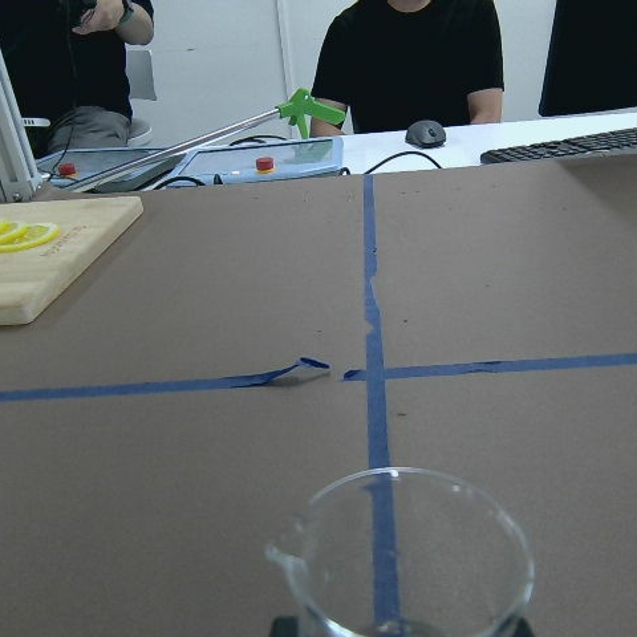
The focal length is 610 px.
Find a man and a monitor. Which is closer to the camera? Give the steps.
Man: pixel (402, 63), depth ~ 155.8 cm
Monitor: pixel (620, 53), depth ~ 70.1 cm
Depths: 70.1 < 155.8
Closer to the camera: monitor
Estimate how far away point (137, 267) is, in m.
0.51
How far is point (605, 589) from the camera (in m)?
0.21
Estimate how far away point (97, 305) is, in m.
0.45
